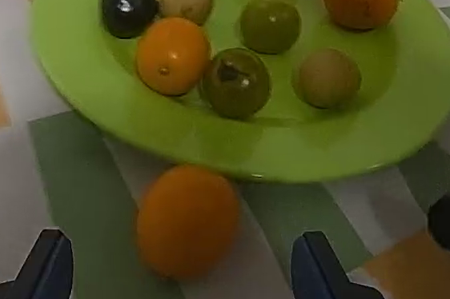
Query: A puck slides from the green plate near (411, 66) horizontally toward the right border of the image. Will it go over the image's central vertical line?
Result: No.
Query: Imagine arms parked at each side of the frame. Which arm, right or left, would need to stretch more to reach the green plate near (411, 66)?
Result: Left.
